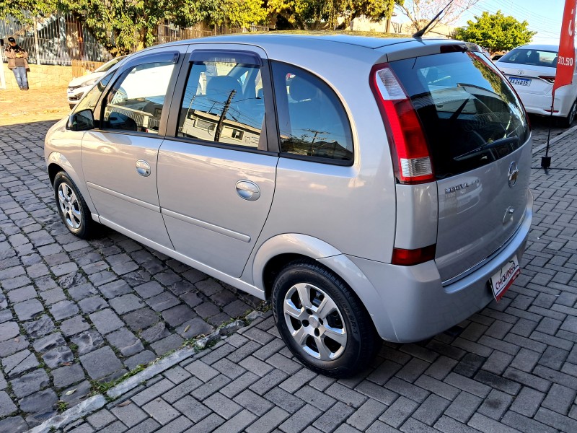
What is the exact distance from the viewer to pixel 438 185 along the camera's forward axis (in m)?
2.48

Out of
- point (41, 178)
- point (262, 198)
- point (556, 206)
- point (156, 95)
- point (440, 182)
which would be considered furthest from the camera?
point (41, 178)

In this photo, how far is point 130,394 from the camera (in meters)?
2.93

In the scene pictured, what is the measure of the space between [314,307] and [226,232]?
0.77m

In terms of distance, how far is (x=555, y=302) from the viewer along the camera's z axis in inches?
149

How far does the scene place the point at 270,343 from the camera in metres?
3.41

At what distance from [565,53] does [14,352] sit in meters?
7.26

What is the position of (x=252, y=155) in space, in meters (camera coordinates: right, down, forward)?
(-0.21, -0.36, 3.05)

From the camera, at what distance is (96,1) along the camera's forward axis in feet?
50.5

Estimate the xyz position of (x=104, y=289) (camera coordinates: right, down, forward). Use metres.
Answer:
(-1.48, 0.58, 4.14)

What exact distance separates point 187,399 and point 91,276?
74.6 inches

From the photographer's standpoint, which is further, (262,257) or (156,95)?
(156,95)

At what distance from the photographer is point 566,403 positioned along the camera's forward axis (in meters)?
2.75

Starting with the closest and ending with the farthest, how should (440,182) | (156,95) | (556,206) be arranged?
(440,182) → (156,95) → (556,206)

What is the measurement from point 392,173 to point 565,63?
19.3 ft

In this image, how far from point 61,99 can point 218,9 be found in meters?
6.05

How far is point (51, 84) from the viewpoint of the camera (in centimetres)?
1805

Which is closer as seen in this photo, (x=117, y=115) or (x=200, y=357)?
(x=200, y=357)

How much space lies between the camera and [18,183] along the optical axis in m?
6.81

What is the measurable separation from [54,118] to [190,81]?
9.69m

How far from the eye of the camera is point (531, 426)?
2.61 meters

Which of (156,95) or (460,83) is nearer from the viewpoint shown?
(460,83)

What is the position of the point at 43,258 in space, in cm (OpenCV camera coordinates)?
(-222, 38, 466)
